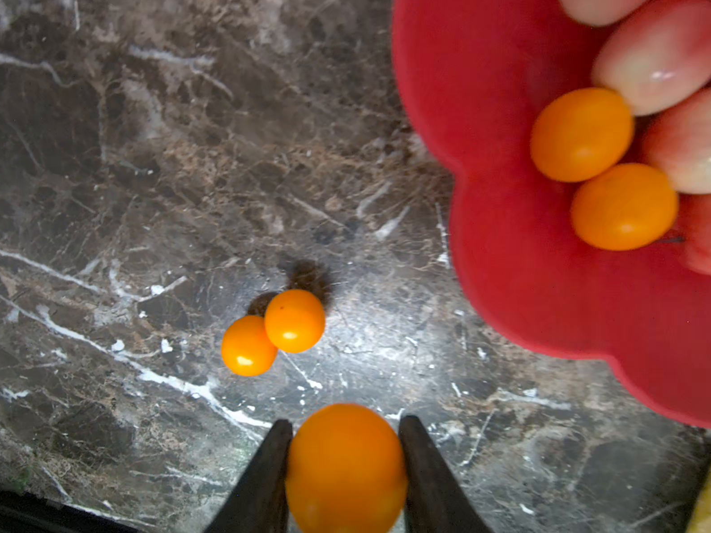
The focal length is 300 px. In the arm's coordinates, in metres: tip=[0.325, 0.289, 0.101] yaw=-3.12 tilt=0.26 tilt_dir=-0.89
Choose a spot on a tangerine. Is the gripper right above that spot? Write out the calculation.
Tangerine: pixel (345, 466)
Going straight down, the gripper lands at: (348, 435)
Offset right in the picture: about 0.002 m
Offset up in the picture: about 0.009 m (measured parallel to the ground, though from here the point appears below the landing spot)
Picture right, in the arm's axes = (cos(yaw), sin(yaw)) = (cos(-3.12), sin(-3.12)) = (-1.000, -0.022)
Picture up, in the arm's axes = (-sin(yaw), cos(yaw)) = (0.022, -1.000)
Move = offset right * picture right + offset up * picture up = 0.002 * (-1.000, -0.022) + 0.009 * (0.022, -1.000) = (-0.002, -0.009) m
Goal = tip + move = (0.325, 0.289) + (-0.002, -0.009) = (0.323, 0.280) m
Distance to move = sqrt((-0.002)^2 + (-0.009)^2) = 0.009 m
Lined up (within 0.02 m)? 0.009 < 0.02, so yes
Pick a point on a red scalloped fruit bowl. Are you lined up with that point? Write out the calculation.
Red scalloped fruit bowl: pixel (524, 274)
Going straight down, the gripper lands at: (348, 435)
Offset right in the picture: about 0.065 m
Offset up in the picture: about 0.038 m
Picture right, in the arm's axes = (cos(yaw), sin(yaw)) = (cos(-3.12), sin(-3.12)) = (-1.000, -0.022)
Picture up, in the arm's axes = (-sin(yaw), cos(yaw)) = (0.022, -1.000)
Move = offset right * picture right + offset up * picture up = 0.065 * (-1.000, -0.022) + 0.038 * (0.022, -1.000) = (-0.064, -0.039) m
Goal = tip + move = (0.325, 0.289) + (-0.064, -0.039) = (0.261, 0.250) m
Distance to move = sqrt((-0.064)^2 + (-0.039)^2) = 0.075 m
Lined up (within 0.02 m)? 0.075 >= 0.02, so no
